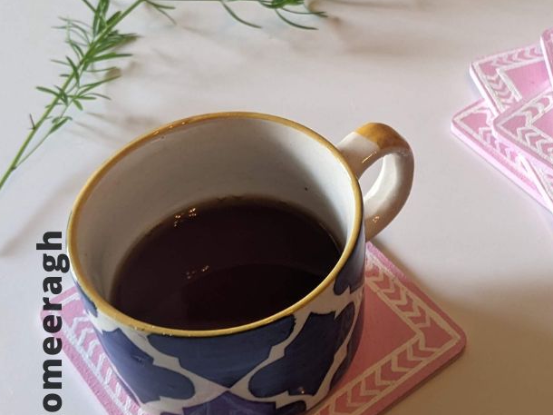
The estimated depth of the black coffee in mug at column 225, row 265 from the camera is 421 mm.
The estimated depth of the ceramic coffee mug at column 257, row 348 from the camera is 381 mm.
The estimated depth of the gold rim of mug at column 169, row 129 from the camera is 418 mm.
